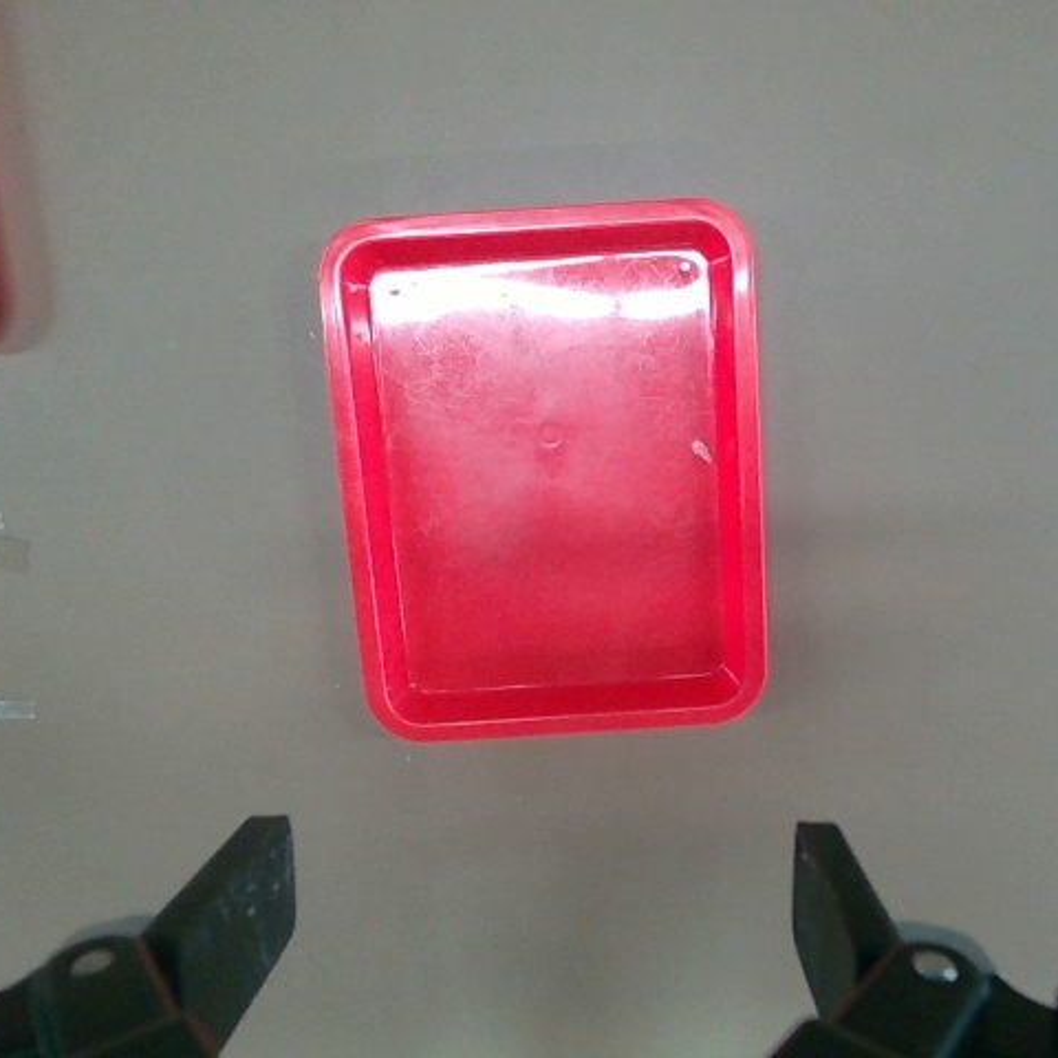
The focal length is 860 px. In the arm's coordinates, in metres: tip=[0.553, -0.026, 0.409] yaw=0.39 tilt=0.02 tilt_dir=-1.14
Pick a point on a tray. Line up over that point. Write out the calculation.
Tray: pixel (547, 408)
Where the gripper would land: (586, 537)
Error right in the image ≈ -0.025 m
Error up in the image ≈ 0.085 m
Image right, in the arm's axes = (cos(yaw), sin(yaw)) = (cos(0.39), sin(0.39)) = (0.925, 0.380)
Image up, in the arm's axes = (-sin(yaw), cos(yaw)) = (-0.380, 0.925)
Move = error right × image right + error up × image up = -0.025 × (0.925, 0.380) + 0.085 × (-0.380, 0.925) = (-0.055, 0.069) m
Goal = tip + move = (0.553, -0.026) + (-0.055, 0.069) = (0.498, 0.043) m
Distance to move = √((-0.055)² + 0.069²) = 0.088 m
Lined up before moving (within 0.02 m)? 0.088 ≥ 0.02, so no
